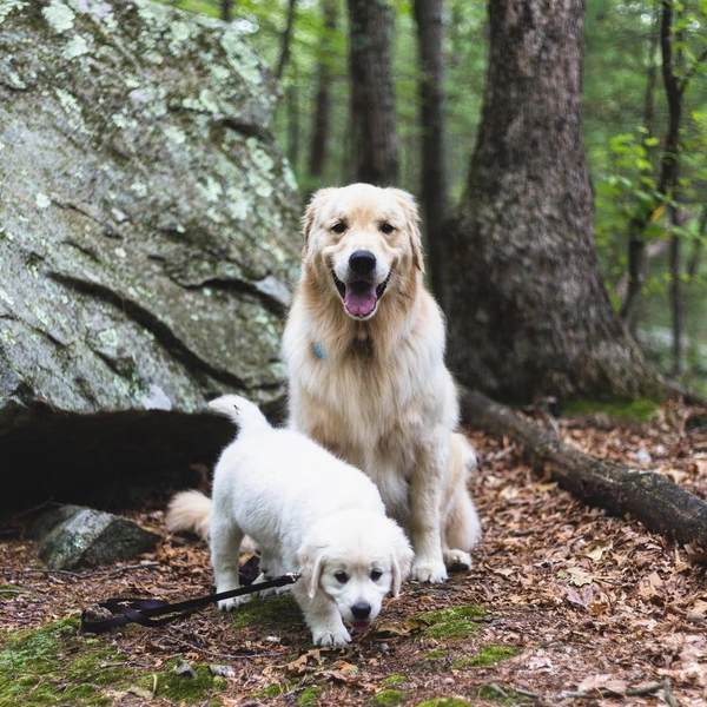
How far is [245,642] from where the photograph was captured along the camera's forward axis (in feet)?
11.8

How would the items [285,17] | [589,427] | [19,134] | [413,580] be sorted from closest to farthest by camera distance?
[413,580], [19,134], [589,427], [285,17]

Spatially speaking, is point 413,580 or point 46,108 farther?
point 46,108

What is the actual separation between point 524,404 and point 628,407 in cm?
94

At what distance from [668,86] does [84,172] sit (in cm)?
542

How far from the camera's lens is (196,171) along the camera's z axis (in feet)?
20.8

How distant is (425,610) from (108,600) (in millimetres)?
1567

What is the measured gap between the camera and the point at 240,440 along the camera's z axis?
14.2 feet

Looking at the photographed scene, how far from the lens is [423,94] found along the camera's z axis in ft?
39.8

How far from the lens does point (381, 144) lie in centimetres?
967

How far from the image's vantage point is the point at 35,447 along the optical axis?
5.04 m

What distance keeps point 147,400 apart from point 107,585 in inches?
49.9

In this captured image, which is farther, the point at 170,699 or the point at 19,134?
the point at 19,134

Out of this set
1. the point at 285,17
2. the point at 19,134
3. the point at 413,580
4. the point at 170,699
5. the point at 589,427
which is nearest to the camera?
the point at 170,699

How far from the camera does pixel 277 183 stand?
686cm

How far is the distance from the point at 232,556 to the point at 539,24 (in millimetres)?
5647

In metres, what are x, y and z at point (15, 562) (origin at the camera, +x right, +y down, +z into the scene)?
(-2.07, 1.28, 4.73)

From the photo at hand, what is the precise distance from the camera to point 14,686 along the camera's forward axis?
3213 mm

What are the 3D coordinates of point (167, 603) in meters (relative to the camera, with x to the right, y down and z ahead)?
(-0.93, 1.26, 3.87)

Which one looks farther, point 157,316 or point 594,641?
point 157,316

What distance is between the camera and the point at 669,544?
13.8 feet

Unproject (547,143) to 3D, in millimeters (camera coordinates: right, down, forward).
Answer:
(1832, -1987, 7277)

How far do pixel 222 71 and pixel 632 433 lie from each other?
4826mm
